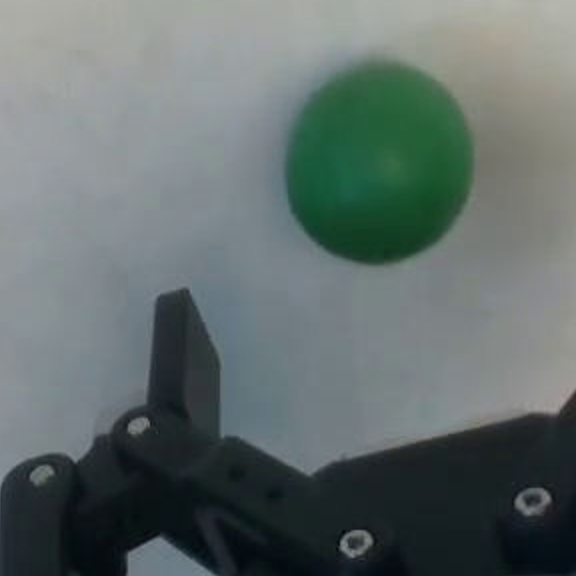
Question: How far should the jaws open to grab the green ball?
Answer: 4.0 centimeters

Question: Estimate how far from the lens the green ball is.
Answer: 24.9 centimeters

